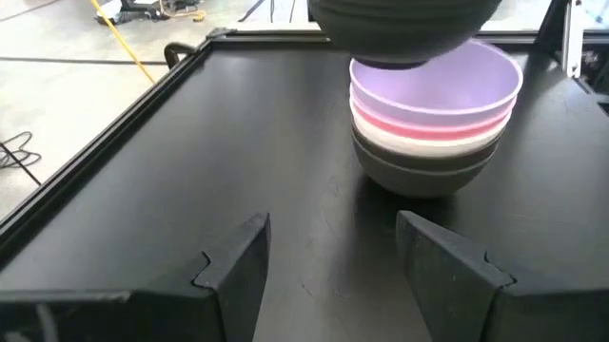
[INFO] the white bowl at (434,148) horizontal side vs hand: right
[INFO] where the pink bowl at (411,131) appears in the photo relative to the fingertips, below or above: above
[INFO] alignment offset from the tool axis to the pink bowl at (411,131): right: 7.6 centimetres, up: 0.2 centimetres
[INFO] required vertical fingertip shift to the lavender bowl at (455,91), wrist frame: up: 2.6 centimetres
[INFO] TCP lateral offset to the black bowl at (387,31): right: 4.4 centimetres
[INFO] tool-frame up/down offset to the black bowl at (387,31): up: 7.5 centimetres
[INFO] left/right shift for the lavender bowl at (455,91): right: 15.4 centimetres
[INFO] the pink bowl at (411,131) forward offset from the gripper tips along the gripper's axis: 15.6 centimetres
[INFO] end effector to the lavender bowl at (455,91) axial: 25.7 centimetres
